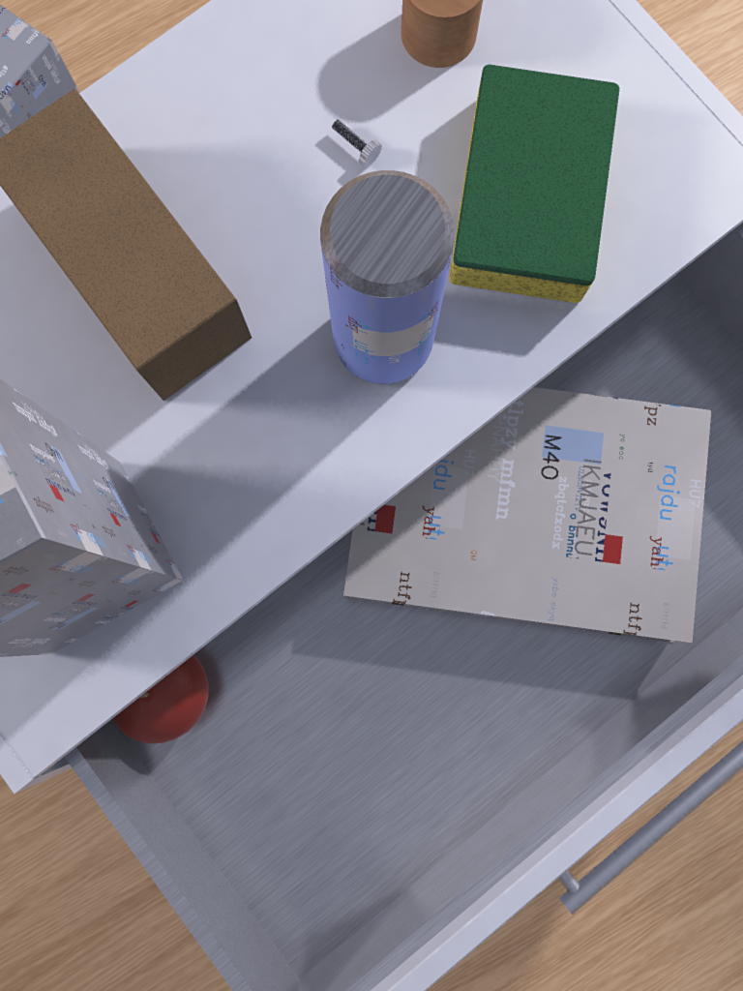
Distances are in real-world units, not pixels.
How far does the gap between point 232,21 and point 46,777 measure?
428 millimetres

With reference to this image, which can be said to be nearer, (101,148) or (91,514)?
(91,514)

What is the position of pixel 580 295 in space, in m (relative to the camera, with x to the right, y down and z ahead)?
(0.109, -0.104, 0.484)

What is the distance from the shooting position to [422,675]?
22.95 inches

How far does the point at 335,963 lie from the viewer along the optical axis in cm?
53.3

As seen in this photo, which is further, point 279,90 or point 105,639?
point 279,90

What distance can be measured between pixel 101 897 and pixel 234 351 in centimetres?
55.0

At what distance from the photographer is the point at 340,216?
1.190 feet

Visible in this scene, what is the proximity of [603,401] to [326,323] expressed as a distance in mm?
187

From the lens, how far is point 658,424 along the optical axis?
57.1 centimetres

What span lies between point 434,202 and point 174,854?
1.221 feet

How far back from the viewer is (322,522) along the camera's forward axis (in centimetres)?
48.0

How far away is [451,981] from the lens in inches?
31.25

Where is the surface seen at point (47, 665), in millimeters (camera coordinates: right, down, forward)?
(-163, 86, 469)

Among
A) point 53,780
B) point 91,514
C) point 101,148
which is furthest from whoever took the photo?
point 53,780

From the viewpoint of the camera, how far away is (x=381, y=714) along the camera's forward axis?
0.58 metres

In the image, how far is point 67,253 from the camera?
44.0 centimetres
